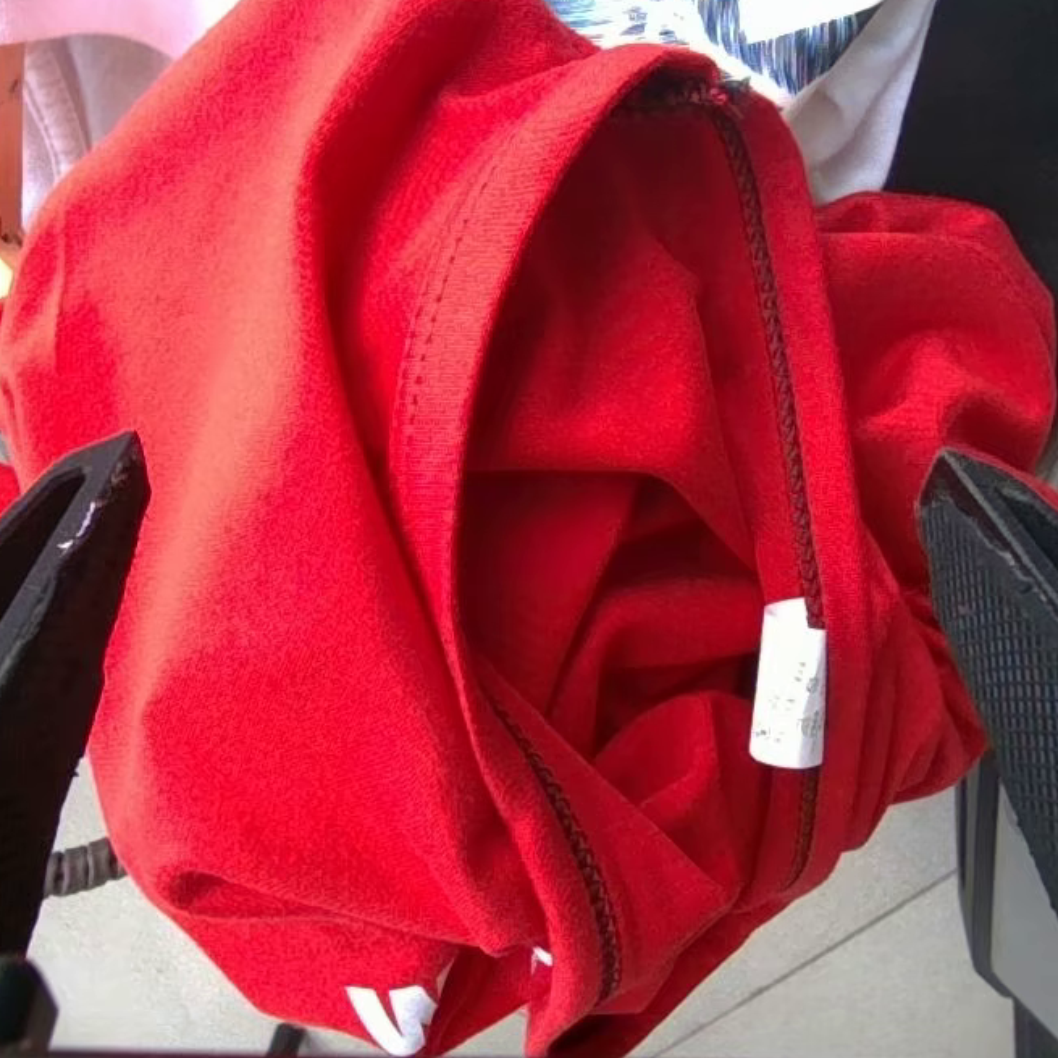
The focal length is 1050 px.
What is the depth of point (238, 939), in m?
0.193
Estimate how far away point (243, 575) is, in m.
0.155
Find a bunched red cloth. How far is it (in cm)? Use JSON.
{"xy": [377, 409], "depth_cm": 15.2}
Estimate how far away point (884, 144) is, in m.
0.197
